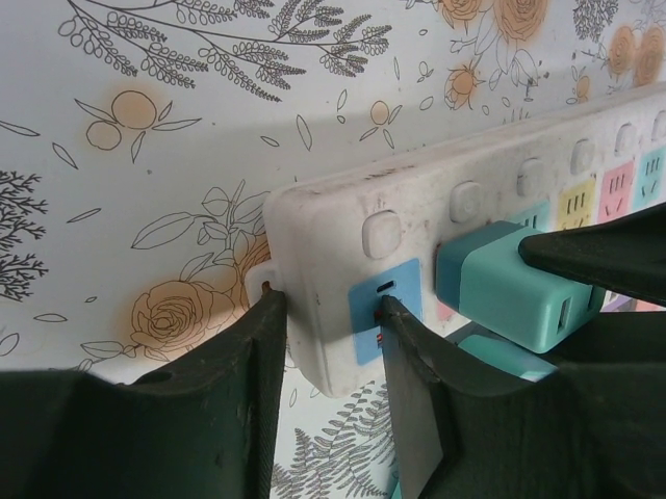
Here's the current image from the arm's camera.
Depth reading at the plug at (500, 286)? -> roughly 13.3 cm
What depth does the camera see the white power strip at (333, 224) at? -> roughly 12.6 cm
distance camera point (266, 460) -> roughly 10.5 cm
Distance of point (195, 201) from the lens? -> roughly 13.2 cm
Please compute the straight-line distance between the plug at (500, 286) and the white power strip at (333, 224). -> roughly 5.8 cm
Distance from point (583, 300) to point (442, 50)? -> roughly 11.4 cm
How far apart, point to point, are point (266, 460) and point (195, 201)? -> roughly 8.0 cm
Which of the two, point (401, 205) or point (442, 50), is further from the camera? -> point (442, 50)
